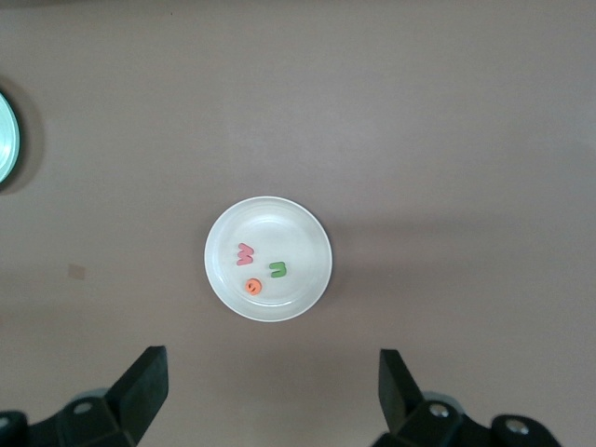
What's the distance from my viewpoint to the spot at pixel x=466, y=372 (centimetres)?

It's about 57.2 cm away.

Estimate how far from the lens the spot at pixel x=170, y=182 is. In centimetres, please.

Its depth is about 57.7 cm.

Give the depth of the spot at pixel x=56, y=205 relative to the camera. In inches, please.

Its depth is about 23.5 in.

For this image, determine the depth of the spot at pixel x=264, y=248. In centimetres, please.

Approximately 57.2 cm.

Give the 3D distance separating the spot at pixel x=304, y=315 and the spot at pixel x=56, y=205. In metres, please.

About 0.451 m, straight-line.

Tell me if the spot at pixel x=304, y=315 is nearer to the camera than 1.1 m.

yes

